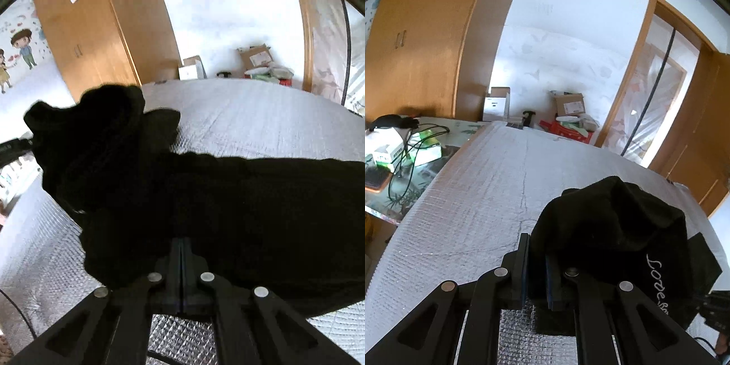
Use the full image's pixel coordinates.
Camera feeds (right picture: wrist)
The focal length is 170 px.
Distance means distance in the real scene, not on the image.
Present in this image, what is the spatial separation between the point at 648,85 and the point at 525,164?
174.4 centimetres

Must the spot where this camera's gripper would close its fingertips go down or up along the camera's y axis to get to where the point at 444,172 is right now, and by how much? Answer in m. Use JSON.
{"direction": "up", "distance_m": 0.063}

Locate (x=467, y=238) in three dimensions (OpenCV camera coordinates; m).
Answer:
(-0.098, 0.067, 0.189)

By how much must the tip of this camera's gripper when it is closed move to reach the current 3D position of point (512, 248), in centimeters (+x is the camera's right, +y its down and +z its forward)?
(-3.6, 3.7, 7.0)

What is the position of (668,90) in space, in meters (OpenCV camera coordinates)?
(1.316, -1.013, 1.338)

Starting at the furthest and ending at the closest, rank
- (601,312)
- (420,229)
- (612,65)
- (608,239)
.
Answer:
(612,65), (420,229), (608,239), (601,312)

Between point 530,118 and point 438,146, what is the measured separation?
94.4 centimetres

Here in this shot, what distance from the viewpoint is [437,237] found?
174 mm

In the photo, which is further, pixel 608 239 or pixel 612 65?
pixel 612 65

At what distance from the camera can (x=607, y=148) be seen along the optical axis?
1807 mm

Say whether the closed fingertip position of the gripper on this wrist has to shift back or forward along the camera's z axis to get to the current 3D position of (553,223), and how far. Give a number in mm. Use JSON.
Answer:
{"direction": "back", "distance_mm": 26}

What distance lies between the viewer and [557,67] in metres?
1.095

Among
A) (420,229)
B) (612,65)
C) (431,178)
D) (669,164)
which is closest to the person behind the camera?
(420,229)

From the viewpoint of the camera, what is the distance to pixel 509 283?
0.236 feet

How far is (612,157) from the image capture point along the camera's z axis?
0.526m

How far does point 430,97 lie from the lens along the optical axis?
667 millimetres

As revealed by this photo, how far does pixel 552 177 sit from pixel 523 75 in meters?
1.152

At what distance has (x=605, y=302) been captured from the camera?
0.062 meters

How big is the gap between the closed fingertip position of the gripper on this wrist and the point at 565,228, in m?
0.038

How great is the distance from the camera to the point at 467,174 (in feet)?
0.906

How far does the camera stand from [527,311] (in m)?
0.144

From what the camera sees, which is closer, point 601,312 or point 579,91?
point 601,312

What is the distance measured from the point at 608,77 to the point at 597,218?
1.393 m

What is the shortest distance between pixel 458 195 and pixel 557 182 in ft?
0.585

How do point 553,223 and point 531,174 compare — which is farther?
point 531,174

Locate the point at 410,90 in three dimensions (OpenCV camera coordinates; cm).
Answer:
(-72.2, -51.5, 61.8)

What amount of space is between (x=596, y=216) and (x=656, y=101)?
6.442 ft
